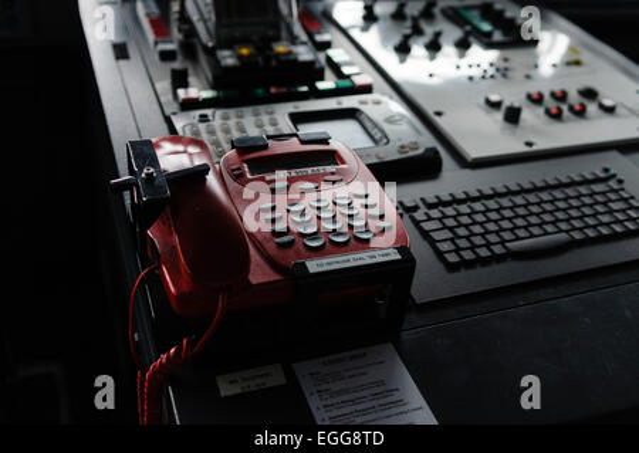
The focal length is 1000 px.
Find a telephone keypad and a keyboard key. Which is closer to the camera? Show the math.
Telephone keypad: pixel (328, 219), depth ≈ 71.2 cm
Keyboard key: pixel (540, 244), depth ≈ 79.8 cm
Compare the depths: 71.2 < 79.8
Closer to the camera: telephone keypad
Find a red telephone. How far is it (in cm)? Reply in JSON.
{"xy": [260, 235], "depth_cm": 69.3}
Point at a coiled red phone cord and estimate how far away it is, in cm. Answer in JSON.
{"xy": [165, 361], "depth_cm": 65.6}
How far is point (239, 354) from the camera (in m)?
0.684
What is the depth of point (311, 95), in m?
0.972
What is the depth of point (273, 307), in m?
0.678
